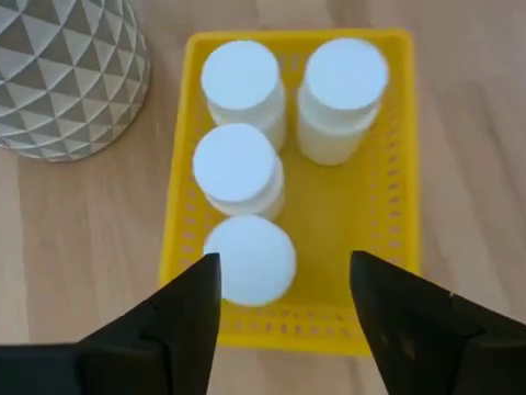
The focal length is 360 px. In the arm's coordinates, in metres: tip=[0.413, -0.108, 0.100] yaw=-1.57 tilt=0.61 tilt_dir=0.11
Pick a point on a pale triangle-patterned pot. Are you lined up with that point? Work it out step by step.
Pale triangle-patterned pot: at (24, 70)
Going straight down, the gripper lands at: (283, 269)
Error right in the picture ≈ -0.110 m
Error up in the picture ≈ 0.086 m
Picture right, in the arm's axes = (cos(yaw), sin(yaw)) = (cos(-1.57), sin(-1.57)) = (0.001, -1.000)
Picture up, in the arm's axes = (-sin(yaw), cos(yaw)) = (1.000, 0.001)
Move = error right · picture right + error up · picture up = -0.110 · (0.001, -1.000) + 0.086 · (1.000, 0.001) = (0.086, 0.110) m
Target = tip + move = (0.413, -0.108) + (0.086, 0.110) = (0.499, 0.002) m
Length of the move = √(0.086² + 0.110²) = 0.140 m
Lined up (within 0.02 m)? 0.140 ≥ 0.02, so no
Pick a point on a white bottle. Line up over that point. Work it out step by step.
White bottle: at (346, 78)
Going straight down, the gripper lands at: (283, 269)
Error right in the picture ≈ 0.030 m
Error up in the picture ≈ 0.080 m
Picture right, in the arm's axes = (cos(yaw), sin(yaw)) = (cos(-1.57), sin(-1.57)) = (0.001, -1.000)
Picture up, in the arm's axes = (-sin(yaw), cos(yaw)) = (1.000, 0.001)
Move = error right · picture right + error up · picture up = 0.030 · (0.001, -1.000) + 0.080 · (1.000, 0.001) = (0.080, -0.030) m
Target = tip + move = (0.413, -0.108) + (0.080, -0.030) = (0.493, -0.138) m
Length of the move = √(0.080² + (-0.030)²) = 0.085 m
Already lined up (within 0.02 m)? 0.085 ≥ 0.02, so no
